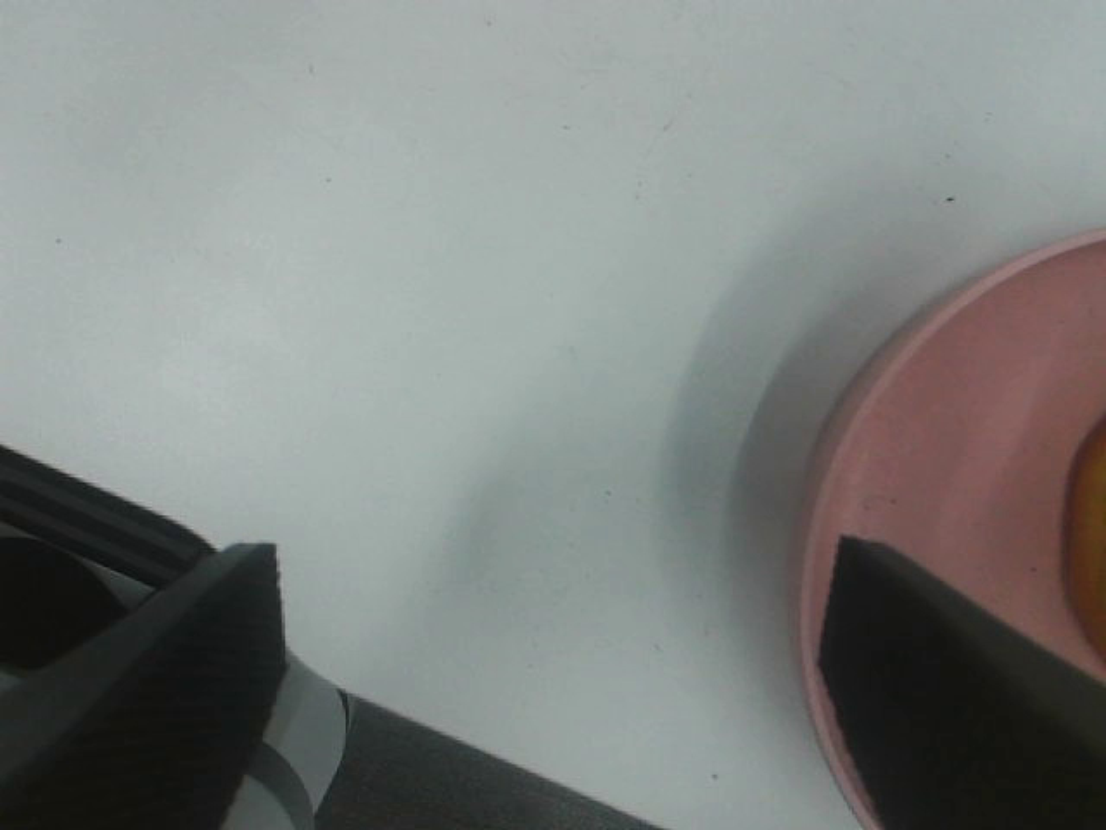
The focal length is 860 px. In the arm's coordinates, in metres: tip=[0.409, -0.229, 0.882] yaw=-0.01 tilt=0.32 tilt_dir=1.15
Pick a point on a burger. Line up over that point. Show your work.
Burger: at (1089, 536)
Going straight down, the gripper lands at: (483, 454)
Gap right in the image: about 0.172 m
Gap up in the image: about -0.022 m
Image right, in the arm's axes = (cos(yaw), sin(yaw)) = (cos(-0.01), sin(-0.01)) = (1.000, -0.010)
Image up, in the arm's axes = (-sin(yaw), cos(yaw)) = (0.010, 1.000)
Move = gap right * image right + gap up * image up = 0.172 * (1.000, -0.010) + (-0.022) * (0.010, 1.000) = (0.172, -0.024) m
Target = tip + move = (0.409, -0.229) + (0.172, -0.024) = (0.581, -0.253) m
Length of the move = sqrt(0.172^2 + (-0.024)^2) = 0.174 m
Lined up before moving (within 0.02 m)? 0.174 >= 0.02, so no
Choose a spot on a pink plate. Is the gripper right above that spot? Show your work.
Pink plate: at (970, 500)
Going straight down, the gripper lands at: (483, 454)
Gap right in the image: about 0.146 m
Gap up in the image: about -0.015 m
Image right, in the arm's axes = (cos(yaw), sin(yaw)) = (cos(-0.01), sin(-0.01)) = (1.000, -0.010)
Image up, in the arm's axes = (-sin(yaw), cos(yaw)) = (0.010, 1.000)
Move = gap right * image right + gap up * image up = 0.146 * (1.000, -0.010) + (-0.015) * (0.010, 1.000) = (0.146, -0.016) m
Target = tip + move = (0.409, -0.229) + (0.146, -0.016) = (0.555, -0.245) m
Length of the move = sqrt(0.146^2 + (-0.016)^2) = 0.147 m
Lined up (within 0.02 m)? 0.147 >= 0.02, so no
